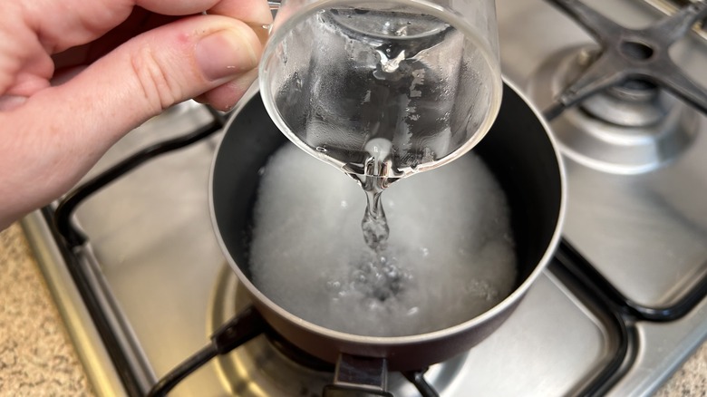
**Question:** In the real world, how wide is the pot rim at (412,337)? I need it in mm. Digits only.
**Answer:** 134

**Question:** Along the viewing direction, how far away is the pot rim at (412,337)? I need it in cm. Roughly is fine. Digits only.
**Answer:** 38

